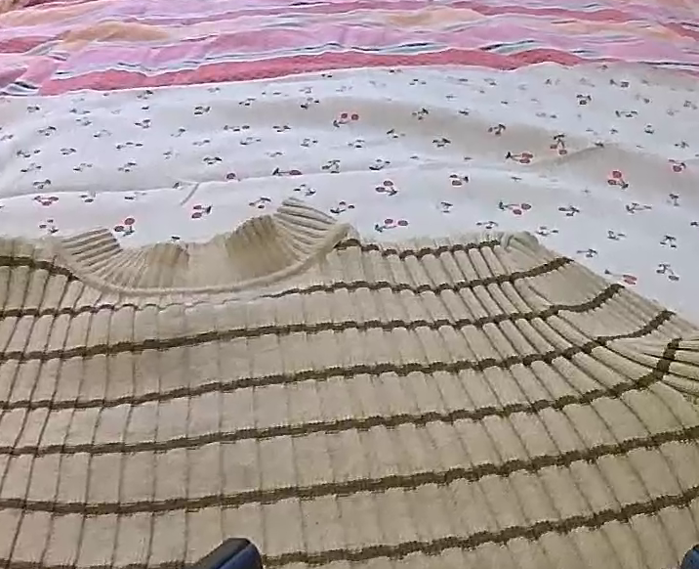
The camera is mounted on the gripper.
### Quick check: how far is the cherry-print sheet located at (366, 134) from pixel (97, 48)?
36.8 centimetres

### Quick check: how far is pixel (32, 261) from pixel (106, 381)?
9.2 centimetres

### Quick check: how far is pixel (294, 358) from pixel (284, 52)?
45.5 centimetres

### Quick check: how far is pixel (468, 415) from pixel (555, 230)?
18.0 centimetres

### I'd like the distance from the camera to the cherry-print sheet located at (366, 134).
51.7 centimetres

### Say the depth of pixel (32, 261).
33.7 centimetres

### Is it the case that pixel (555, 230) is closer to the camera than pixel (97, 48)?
yes

